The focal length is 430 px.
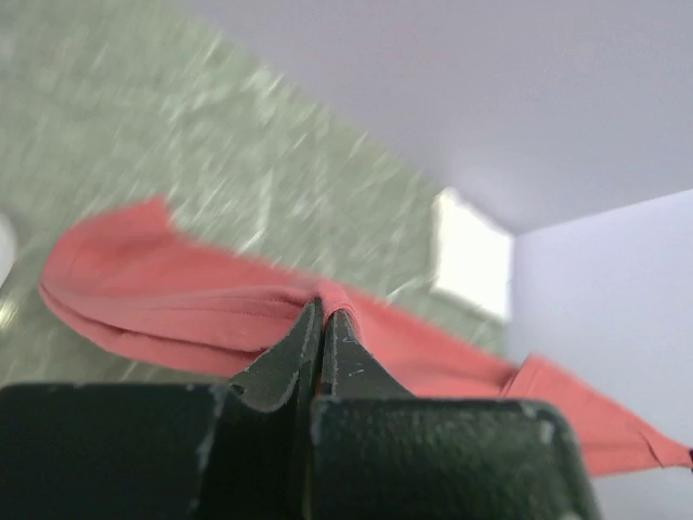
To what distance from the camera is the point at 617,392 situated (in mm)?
773

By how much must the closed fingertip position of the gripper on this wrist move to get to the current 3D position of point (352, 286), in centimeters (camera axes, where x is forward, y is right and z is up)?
(51.5, 1.8, -1.9)

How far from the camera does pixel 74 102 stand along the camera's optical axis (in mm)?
447

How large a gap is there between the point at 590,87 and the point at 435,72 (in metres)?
0.223

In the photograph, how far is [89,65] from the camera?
46.6 cm

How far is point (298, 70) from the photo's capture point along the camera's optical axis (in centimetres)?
64.2

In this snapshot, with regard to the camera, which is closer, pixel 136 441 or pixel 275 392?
pixel 136 441

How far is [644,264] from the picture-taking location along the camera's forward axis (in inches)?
31.85

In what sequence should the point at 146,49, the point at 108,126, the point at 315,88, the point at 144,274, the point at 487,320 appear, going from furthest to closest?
the point at 487,320 > the point at 315,88 > the point at 146,49 > the point at 108,126 > the point at 144,274

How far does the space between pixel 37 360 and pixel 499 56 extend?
0.647 meters

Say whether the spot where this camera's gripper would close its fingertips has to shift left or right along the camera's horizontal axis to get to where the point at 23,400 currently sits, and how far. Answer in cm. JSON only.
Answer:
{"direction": "left", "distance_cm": 1.9}

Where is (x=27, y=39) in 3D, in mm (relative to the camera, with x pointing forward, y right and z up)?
(430, -325, 229)

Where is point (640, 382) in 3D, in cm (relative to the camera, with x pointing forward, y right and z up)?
(75.1, 53.0, -21.5)

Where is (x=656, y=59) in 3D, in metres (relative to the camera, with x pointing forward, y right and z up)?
(0.550, 0.409, 0.267)

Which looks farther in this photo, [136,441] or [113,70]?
[113,70]

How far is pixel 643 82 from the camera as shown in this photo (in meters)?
0.586

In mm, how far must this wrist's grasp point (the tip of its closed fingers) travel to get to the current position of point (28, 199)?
399

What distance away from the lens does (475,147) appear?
2.494 feet

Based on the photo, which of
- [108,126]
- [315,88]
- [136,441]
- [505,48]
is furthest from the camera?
[315,88]

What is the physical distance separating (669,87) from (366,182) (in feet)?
1.497

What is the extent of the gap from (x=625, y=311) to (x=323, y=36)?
2.413 feet

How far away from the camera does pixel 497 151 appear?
0.759m

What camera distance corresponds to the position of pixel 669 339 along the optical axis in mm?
741

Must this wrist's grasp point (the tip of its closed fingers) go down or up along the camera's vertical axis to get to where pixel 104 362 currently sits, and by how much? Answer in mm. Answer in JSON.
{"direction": "down", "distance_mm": 81}

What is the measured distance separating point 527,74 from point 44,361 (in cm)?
67.9
